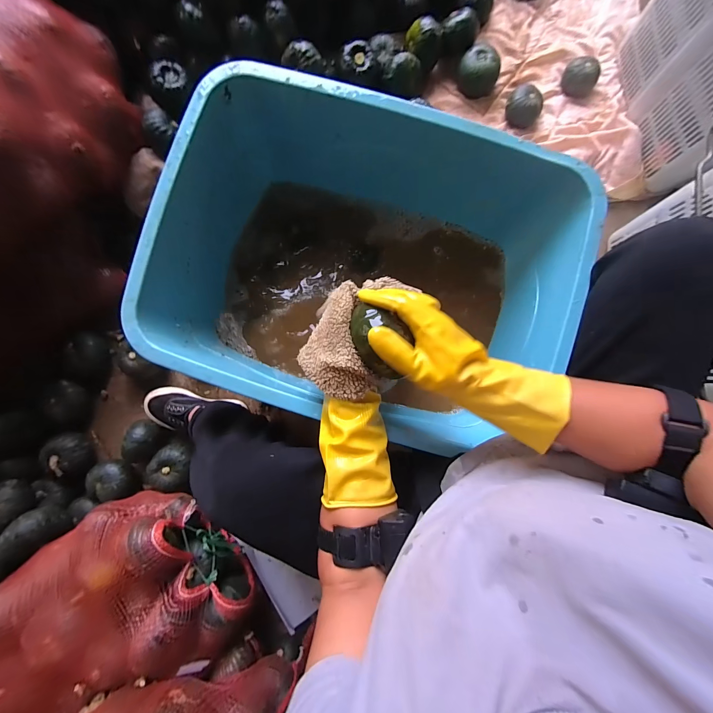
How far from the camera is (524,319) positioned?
1.658 feet

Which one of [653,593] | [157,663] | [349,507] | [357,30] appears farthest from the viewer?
[357,30]

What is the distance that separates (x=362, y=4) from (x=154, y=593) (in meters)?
1.21

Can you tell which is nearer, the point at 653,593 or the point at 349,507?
the point at 653,593

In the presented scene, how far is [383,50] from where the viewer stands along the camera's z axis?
688 millimetres

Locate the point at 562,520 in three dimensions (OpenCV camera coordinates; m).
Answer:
(0.125, 0.100, 0.188)

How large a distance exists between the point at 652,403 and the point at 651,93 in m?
0.78

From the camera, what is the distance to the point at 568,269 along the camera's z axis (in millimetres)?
434

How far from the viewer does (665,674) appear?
13.4 centimetres

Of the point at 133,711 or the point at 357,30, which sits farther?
the point at 357,30

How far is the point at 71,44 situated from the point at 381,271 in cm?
71.3

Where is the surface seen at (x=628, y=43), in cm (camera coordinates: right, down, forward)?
(60.1, -69.1, 68.0)

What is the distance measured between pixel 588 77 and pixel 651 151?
8.53 inches

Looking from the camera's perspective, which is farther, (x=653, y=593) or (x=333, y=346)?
(x=333, y=346)

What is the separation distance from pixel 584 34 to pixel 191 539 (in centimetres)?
138.6

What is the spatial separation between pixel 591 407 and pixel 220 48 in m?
0.95

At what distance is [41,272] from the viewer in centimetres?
60.9

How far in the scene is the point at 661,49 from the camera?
60.9 cm

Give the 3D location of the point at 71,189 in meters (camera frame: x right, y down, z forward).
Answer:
(-0.560, -0.327, 0.605)

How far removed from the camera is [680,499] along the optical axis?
25.8 cm

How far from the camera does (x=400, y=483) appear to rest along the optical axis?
40.8cm

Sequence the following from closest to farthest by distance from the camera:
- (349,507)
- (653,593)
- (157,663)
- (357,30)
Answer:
(653,593) → (349,507) → (157,663) → (357,30)

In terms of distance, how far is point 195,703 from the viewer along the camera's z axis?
0.45 meters
